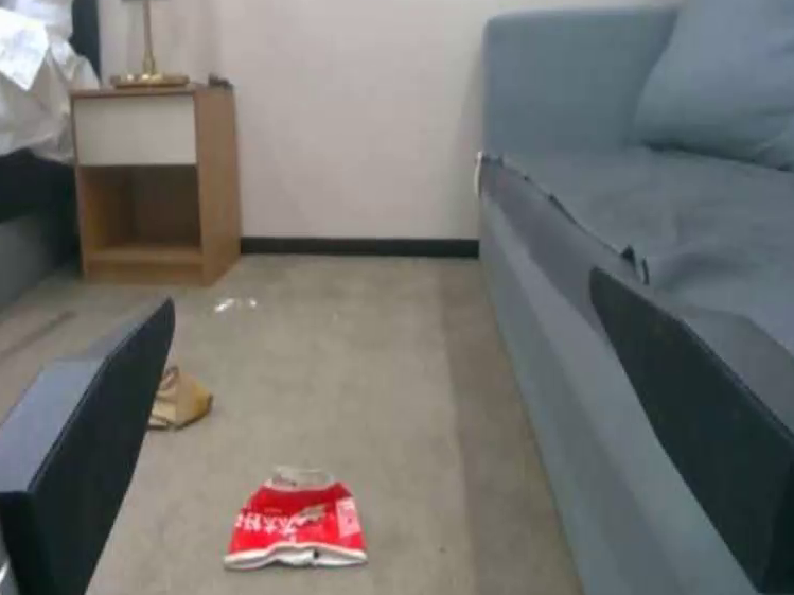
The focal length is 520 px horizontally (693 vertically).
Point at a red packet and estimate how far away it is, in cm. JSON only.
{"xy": [296, 519], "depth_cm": 65.3}
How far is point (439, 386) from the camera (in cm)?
99.0
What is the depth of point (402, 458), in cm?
79.9
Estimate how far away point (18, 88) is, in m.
1.281
